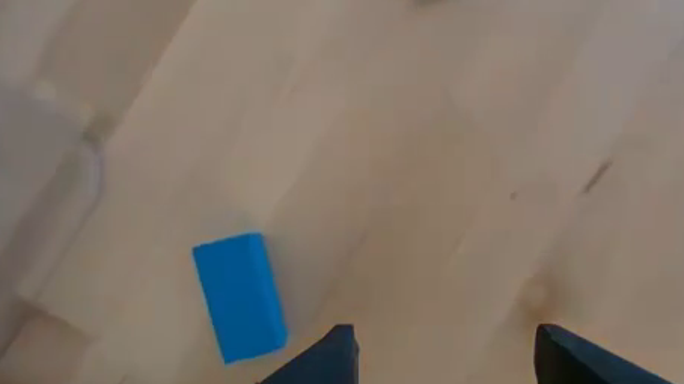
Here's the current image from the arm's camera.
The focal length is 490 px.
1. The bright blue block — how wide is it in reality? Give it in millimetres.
36
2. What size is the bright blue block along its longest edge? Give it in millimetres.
61
